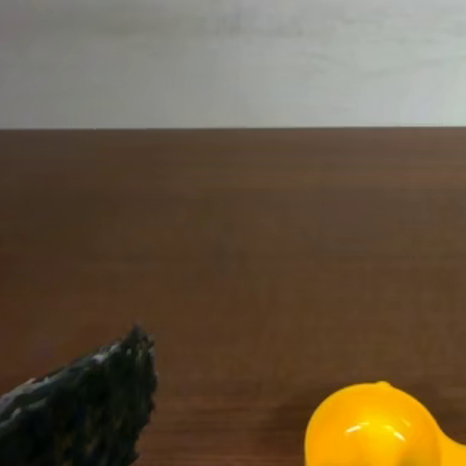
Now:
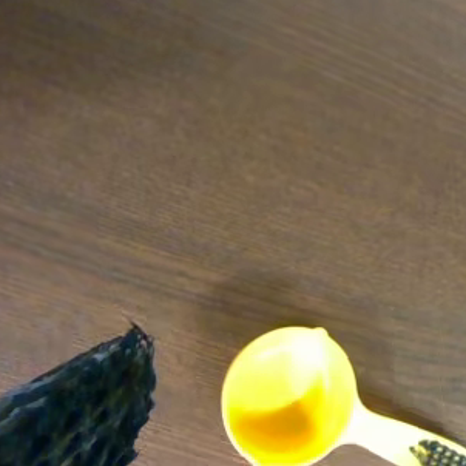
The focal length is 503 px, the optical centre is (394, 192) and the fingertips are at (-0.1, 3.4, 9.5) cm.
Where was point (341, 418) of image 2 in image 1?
[433, 459]
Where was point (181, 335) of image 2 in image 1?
[253, 460]
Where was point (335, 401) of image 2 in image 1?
[421, 446]
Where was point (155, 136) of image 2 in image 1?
[195, 324]
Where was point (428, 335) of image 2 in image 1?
out of view
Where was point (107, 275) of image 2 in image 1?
[172, 430]
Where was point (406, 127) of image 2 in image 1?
[403, 259]
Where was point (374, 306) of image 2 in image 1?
[430, 382]
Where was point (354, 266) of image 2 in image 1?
[398, 358]
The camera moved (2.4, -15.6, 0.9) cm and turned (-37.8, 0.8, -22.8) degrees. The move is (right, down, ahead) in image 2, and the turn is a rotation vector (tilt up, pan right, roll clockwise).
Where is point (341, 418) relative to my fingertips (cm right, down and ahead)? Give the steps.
In image 1: (433, 459)
Lens distortion: small
Without the rotation = (433, 459) rotated by (37.8, -0.8, 22.8) degrees = (390, 106)
Disparity in y = 106 - 418 = -312 px
Pixels from centre = 106 - 192 = -86 px
Depth = (focal length * move down - pixels from centre * move ahead) / disparity = (503 * (-15.6) - (-86) * 0.9) / (-312) = (-7846.8 - (-77.4)) / (-312) = -7769.4 / (-312) = 24.9 cm
Right of the camera = (x - centre x) * depth / focal length = (341 - 394) * 24.9 / 503 = -2.6 cm
Down from the camera = (y - centre y) * depth / focal length = (418 - 192) * 24.9 / 503 = 11.2 cm
From the fingertips = (right, down, depth) - fingertips = (-2.6, 11.2, 24.9) - (-0.1, 3.4, 9.5) = (-2.5, 7.8, 15.4) cm
Between the fingers? no
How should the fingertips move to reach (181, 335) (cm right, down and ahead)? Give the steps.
In image 1: (253, 460)
Lens distortion: small
Without the rotation = (253, 460) rotated by (37.8, -0.8, 22.8) degrees = (234, 43)
Disparity in y = 43 - 335 = -292 px
Pixels from centre = 43 - 192 = -149 px
Depth = (focal length * move down - pixels from centre * move ahead) / disparity = (503 * (-15.6) - (-149) * 0.9) / (-292) = (-7846.8 - (-134.1)) / (-292) = -7712.7 / (-292) = 26.4 cm
Right of the camera ~ -11.3 cm
Down from the camera ~ 7.6 cm
From the fingertips = (right, down, depth) - fingertips = (-11.3, 7.6, 26.4) - (-0.1, 3.4, 9.5) = (-11.2, 4.2, 16.9) cm
Between the fingers? no
